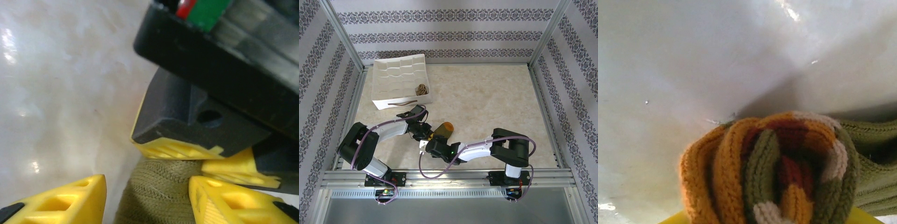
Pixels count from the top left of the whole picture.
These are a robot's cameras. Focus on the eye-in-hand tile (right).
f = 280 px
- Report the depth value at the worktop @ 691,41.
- roughly 2.3 inches
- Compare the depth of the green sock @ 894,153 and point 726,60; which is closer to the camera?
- point 726,60
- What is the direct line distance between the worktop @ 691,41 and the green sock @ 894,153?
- roughly 3.6 inches
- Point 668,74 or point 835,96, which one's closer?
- point 668,74
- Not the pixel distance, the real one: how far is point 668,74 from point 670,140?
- roughly 0.9 inches
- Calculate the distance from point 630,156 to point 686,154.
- roughly 0.7 inches
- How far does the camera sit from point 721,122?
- roughly 3.2 inches
